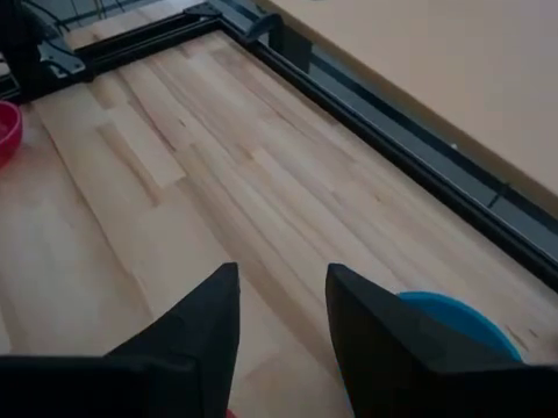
Operator: What distance is the black frame rail at (409, 163) from the camera at?
Robot: About 53.6 centimetres.
Operator: Say which is more distant from the camera: the spot at pixel (256, 244) or the spot at pixel (234, 156).
Robot: The spot at pixel (234, 156).
Operator: What distance is the spot at pixel (208, 125) from the camera at?
Robot: About 58.2 centimetres.
Operator: What's the camera depth reading for the spot at pixel (340, 159)?
Robot: About 55.2 centimetres.
Operator: What's the depth of the spot at pixel (277, 112) in this frame?
Robot: About 60.6 centimetres.
Operator: I want to know how far the black frame rail at (409, 163) is from the spot at pixel (340, 159).
Robot: About 9.4 centimetres.
Operator: Report the point-to-point distance between the spot at pixel (256, 244) and the spot at pixel (234, 156).
Robot: About 15.1 centimetres.
Operator: Please determine how far apart the spot at pixel (277, 112) and the spot at pixel (319, 279) are.
Robot: About 29.2 centimetres.
